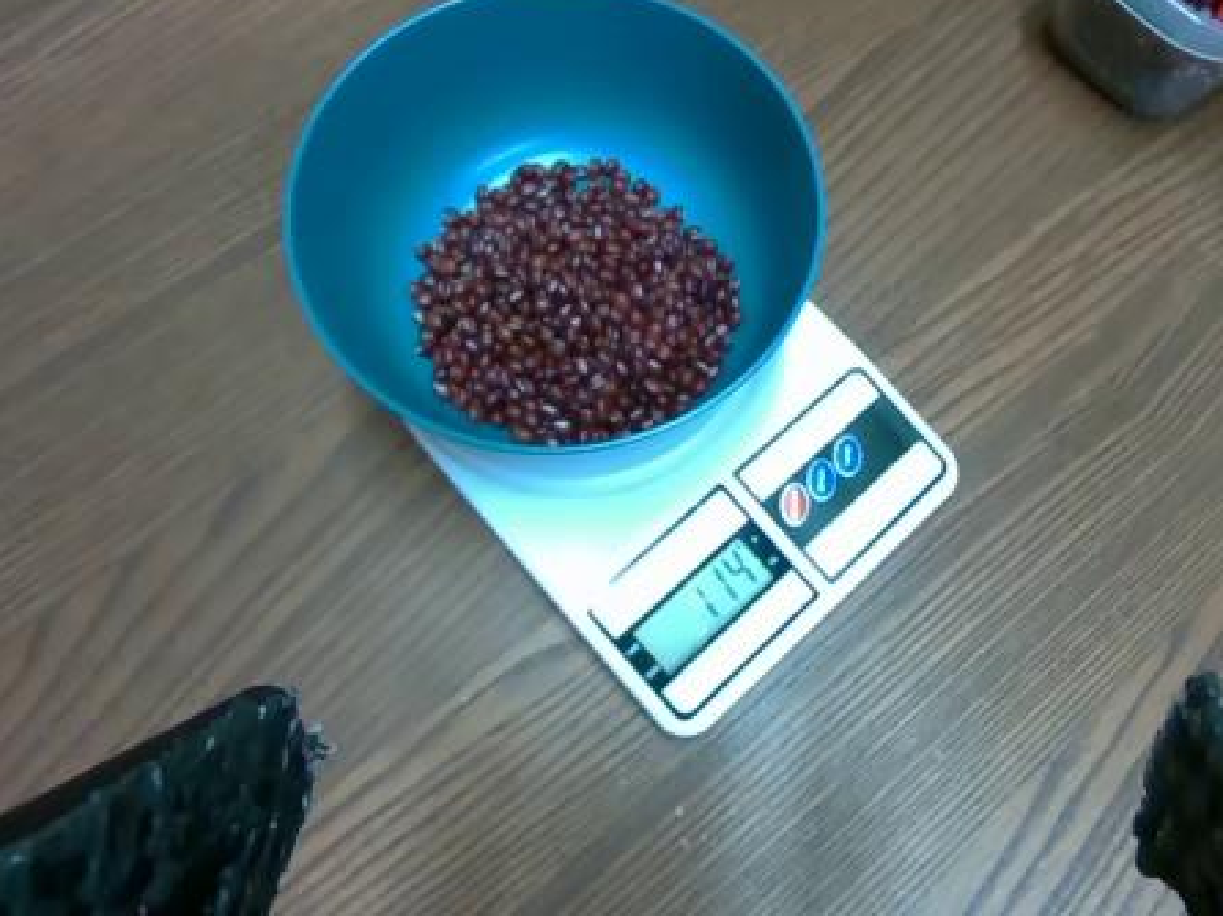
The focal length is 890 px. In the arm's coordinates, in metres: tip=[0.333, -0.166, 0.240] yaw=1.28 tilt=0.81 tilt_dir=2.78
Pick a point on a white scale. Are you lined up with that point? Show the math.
White scale: pixel (747, 582)
Where the gripper would land if lowered straight down: (692, 745)
Gap right in the picture ≈ 0.019 m
Gap up in the picture ≈ 0.057 m
Picture right, in the arm's axes = (cos(yaw), sin(yaw)) = (cos(1.28), sin(1.28)) = (0.287, 0.958)
Picture up, in the arm's axes = (-sin(yaw), cos(yaw)) = (-0.958, 0.287)
Move = gap right × picture right + gap up × picture up = 0.019 × (0.287, 0.958) + 0.057 × (-0.958, 0.287) = (-0.049, 0.035) m
New position = tip + move = (0.333, -0.166) + (-0.049, 0.035) = (0.284, -0.131) m
Distance to move = √((-0.049)² + 0.035²) = 0.060 m
Lined up (within 0.02 m)? 0.060 ≥ 0.02, so no
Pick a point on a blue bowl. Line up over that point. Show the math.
Blue bowl: pixel (357, 182)
Where the gripper would land if lowered straight down: (692, 745)
Gap right in the picture ≈ -0.119 m
Gap up in the picture ≈ 0.178 m
Picture right, in the arm's axes = (cos(yaw), sin(yaw)) = (cos(1.28), sin(1.28)) = (0.287, 0.958)
Picture up, in the arm's axes = (-sin(yaw), cos(yaw)) = (-0.958, 0.287)
Move = gap right × picture right + gap up × picture up = -0.119 × (0.287, 0.958) + 0.178 × (-0.958, 0.287) = (-0.205, -0.063) m
New position = tip + move = (0.333, -0.166) + (-0.205, -0.063) = (0.128, -0.229) m
Distance to move = √((-0.205)² + (-0.063)²) = 0.214 m
Lined up before moving (within 0.02 m)? 0.214 ≥ 0.02, so no
